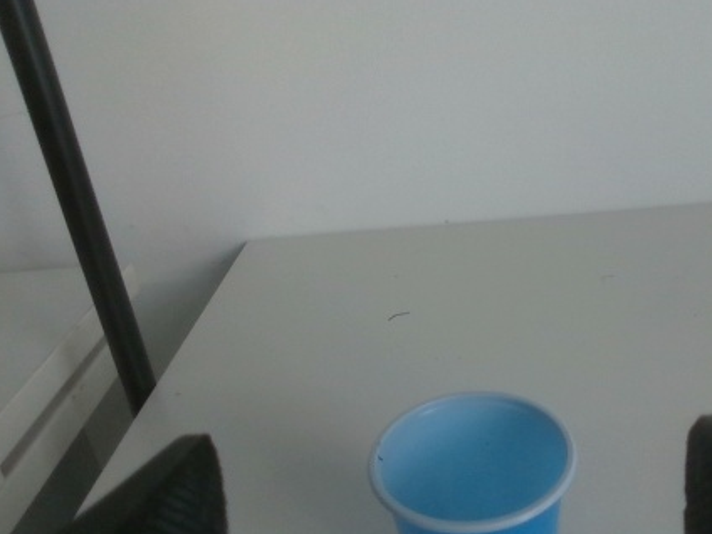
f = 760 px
Which side of the black pole at [68, 195], left or right in the image, would need padding to protect it from a sideways knock against the cup at [472, 491]? Answer in JSON. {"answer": "right"}
Turning the picture 90 degrees anticlockwise into portrait, which half would hold the black pole at [68, 195], the bottom or top? Answer in JSON. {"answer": "bottom"}
